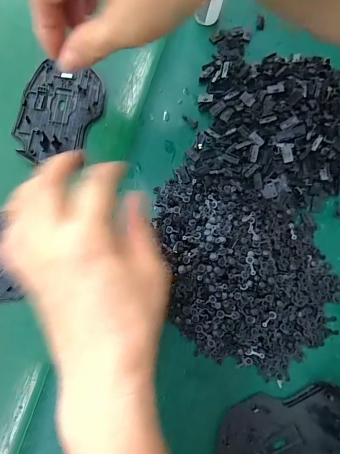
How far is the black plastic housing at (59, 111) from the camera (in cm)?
29.3
